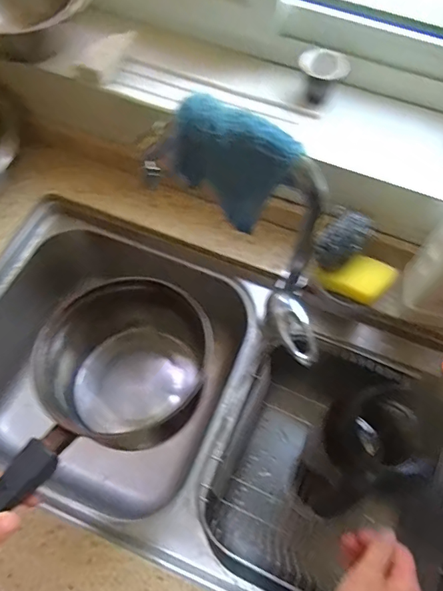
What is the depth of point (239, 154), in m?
0.468
